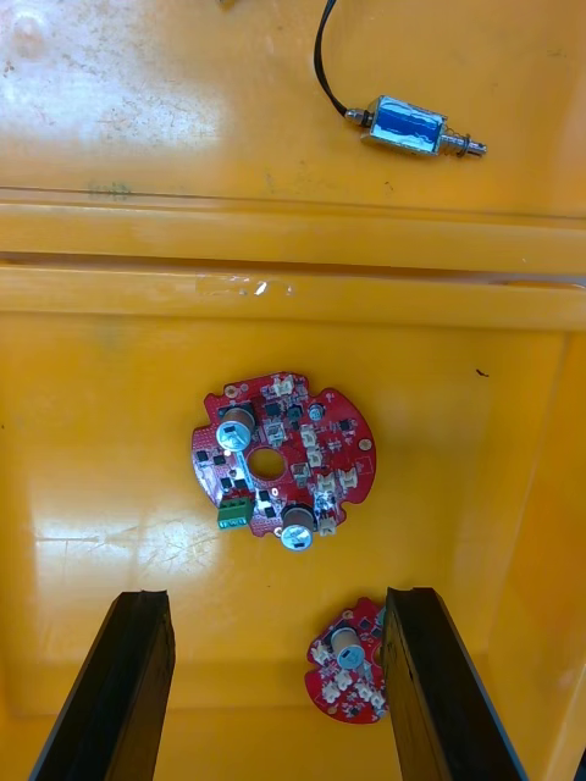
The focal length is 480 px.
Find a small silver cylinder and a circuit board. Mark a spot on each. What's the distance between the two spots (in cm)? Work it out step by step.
Small silver cylinder: at (347, 647), depth ≈ 26.3 cm
Circuit board: at (363, 696), depth ≈ 28.7 cm
Difference across the image ≈ 4.6 cm
Depth difference = 28.7 - 26.3 = 2.4 cm
Distance = sqrt(difference across the image^2 + depth difference^2) = sqrt(4.6^2 + 2.4^2) = 5.2 cm
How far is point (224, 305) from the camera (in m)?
0.16
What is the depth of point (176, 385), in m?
0.23
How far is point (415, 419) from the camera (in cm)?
24.6
